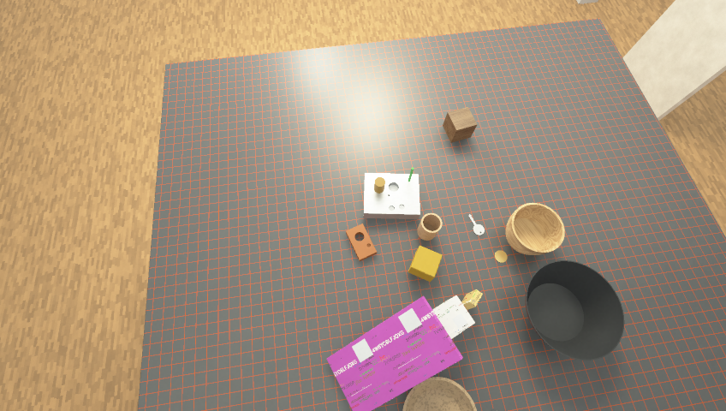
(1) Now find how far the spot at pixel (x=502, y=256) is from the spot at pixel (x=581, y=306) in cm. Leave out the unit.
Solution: 16.8
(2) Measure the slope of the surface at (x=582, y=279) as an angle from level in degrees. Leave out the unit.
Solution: 64
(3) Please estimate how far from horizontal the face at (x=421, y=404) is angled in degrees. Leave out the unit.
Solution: 1
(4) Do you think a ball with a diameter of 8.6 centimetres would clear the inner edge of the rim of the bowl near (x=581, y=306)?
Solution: yep
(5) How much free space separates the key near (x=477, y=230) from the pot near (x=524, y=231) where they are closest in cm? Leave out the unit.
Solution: 4.1
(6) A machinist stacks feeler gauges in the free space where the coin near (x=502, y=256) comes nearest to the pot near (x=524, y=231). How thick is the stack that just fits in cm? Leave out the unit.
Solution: 1.8
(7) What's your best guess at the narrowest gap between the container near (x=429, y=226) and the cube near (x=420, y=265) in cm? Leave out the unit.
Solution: 2.9
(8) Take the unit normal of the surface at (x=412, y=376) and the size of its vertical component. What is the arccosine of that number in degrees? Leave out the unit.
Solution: 28
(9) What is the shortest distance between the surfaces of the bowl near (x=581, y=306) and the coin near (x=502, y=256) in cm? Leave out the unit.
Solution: 6.5
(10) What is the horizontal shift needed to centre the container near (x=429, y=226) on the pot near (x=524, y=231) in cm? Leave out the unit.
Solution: 20.5
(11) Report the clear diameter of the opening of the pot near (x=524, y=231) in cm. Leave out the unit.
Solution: 9.4
